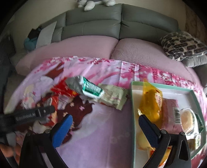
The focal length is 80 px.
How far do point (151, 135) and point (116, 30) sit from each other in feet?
3.041

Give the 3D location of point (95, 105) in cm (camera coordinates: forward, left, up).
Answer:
(18.2, 2.1, -3.3)

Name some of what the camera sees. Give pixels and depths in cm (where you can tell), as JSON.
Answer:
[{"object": "pale packet", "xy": [114, 98], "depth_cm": 17.4}, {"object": "clear-wrapped cake", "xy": [187, 119]}, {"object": "pink packet", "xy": [169, 111], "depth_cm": 11.7}]

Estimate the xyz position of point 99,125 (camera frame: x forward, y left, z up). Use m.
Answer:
(0.152, 0.010, -0.070)

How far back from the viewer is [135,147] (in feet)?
0.317

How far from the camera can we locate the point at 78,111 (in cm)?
17.2

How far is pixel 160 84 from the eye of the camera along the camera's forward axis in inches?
7.22

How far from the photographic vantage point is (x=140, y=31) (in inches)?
22.92

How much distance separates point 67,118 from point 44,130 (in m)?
0.122

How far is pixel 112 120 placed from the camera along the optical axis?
0.520 ft

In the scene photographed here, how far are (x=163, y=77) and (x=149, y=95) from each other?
18.4 centimetres

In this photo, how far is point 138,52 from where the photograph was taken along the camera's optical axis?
374mm

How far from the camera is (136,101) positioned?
0.604ft

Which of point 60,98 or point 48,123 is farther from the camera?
point 60,98

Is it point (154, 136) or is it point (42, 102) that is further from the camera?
point (42, 102)

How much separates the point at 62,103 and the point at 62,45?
24.17 inches

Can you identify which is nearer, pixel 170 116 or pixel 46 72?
pixel 170 116

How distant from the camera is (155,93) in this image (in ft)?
0.456
